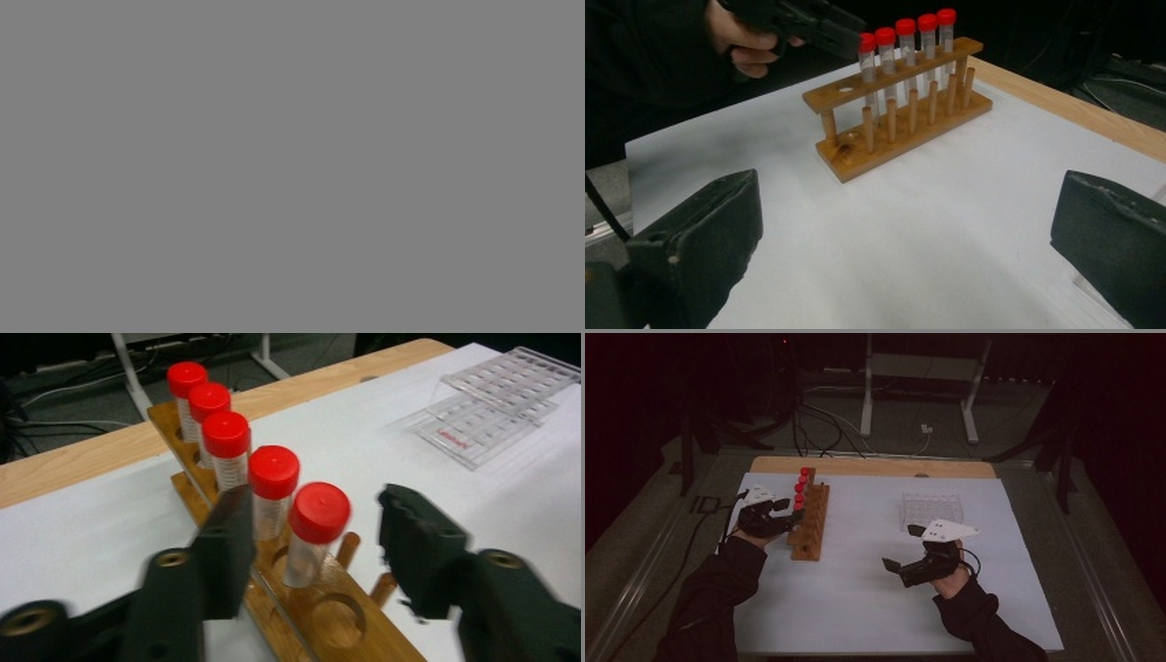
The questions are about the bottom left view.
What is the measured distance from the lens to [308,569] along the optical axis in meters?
0.12

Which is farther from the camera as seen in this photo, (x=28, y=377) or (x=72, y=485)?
(x=28, y=377)

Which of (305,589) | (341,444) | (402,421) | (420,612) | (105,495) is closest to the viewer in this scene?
(420,612)

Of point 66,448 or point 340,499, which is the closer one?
point 340,499

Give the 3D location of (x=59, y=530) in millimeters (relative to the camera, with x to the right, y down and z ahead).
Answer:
(-193, 27, 247)

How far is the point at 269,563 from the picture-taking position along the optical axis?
0.455 feet

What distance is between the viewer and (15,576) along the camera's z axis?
0.22 m

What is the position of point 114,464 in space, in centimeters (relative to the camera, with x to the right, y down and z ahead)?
(-19.6, -3.8, 33.0)

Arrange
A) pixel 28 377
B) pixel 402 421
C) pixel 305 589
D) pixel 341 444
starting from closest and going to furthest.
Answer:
pixel 305 589 < pixel 341 444 < pixel 402 421 < pixel 28 377

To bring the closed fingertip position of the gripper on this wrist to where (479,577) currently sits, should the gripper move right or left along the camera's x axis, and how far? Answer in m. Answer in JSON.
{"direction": "right", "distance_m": 0.031}

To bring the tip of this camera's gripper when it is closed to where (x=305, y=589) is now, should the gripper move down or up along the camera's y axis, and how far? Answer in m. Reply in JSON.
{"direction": "down", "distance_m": 0.033}

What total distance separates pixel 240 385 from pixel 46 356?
41.41 inches

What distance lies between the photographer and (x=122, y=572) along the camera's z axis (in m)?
0.22

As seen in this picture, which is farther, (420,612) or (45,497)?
(45,497)

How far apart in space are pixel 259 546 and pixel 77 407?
66.91 inches

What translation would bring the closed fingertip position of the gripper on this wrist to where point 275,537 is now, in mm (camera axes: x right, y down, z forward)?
(-17, 12, 34)

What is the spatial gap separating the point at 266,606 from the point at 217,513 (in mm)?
130

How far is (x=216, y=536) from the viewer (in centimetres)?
7.3

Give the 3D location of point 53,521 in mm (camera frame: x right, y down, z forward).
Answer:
(-202, 20, 252)

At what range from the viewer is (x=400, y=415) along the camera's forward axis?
384 millimetres

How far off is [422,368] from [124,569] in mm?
502

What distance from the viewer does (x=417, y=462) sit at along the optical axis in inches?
12.77

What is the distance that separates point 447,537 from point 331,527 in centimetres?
2.9

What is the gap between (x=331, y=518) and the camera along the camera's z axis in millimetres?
85

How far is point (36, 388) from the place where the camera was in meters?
1.50

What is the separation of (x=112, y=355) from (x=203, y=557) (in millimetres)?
2173

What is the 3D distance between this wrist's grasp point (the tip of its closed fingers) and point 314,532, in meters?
0.03
